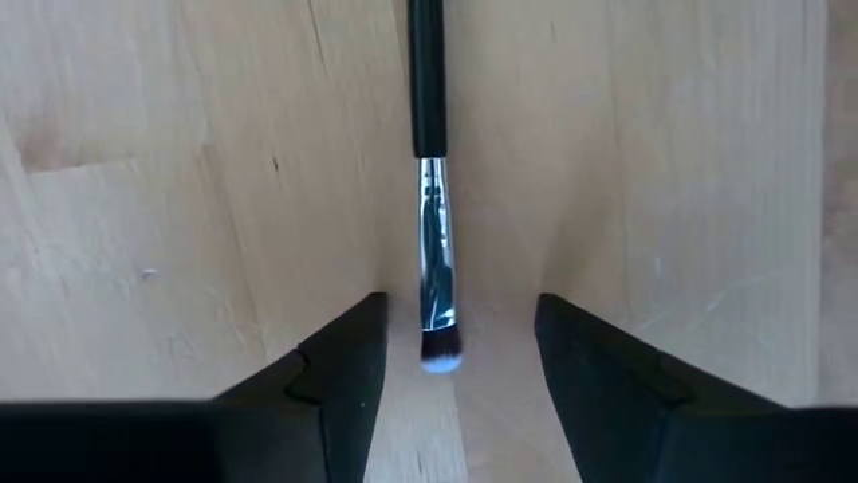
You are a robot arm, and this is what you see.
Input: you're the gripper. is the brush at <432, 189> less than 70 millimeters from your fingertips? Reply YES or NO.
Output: YES
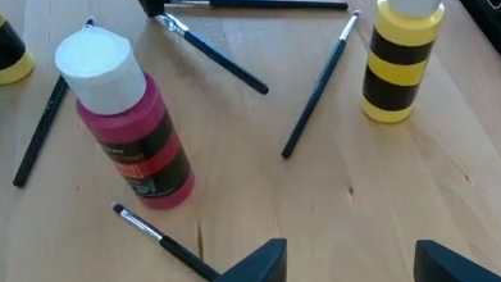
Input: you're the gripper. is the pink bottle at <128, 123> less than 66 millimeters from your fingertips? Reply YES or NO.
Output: NO
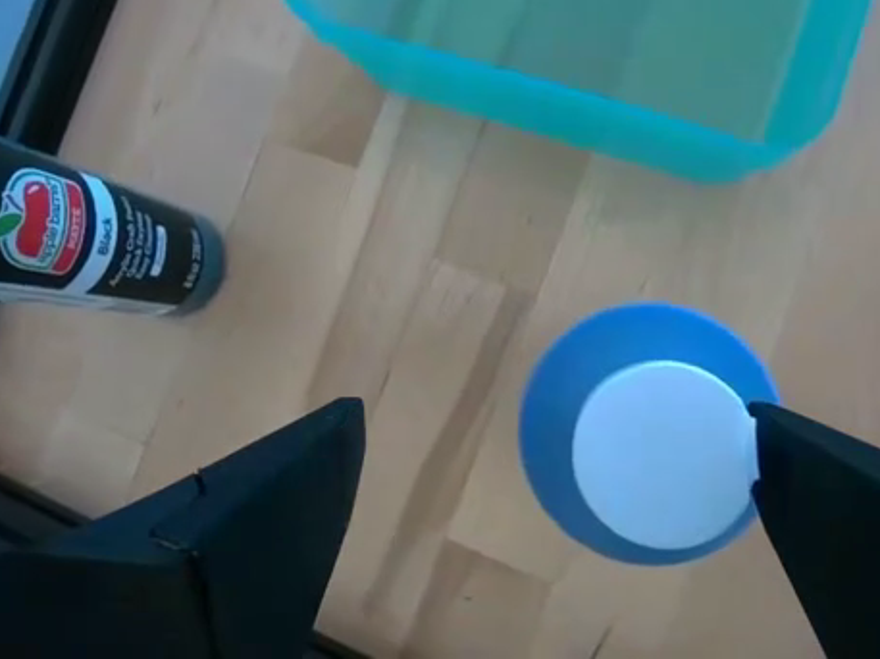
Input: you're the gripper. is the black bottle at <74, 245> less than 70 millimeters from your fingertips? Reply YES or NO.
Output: NO
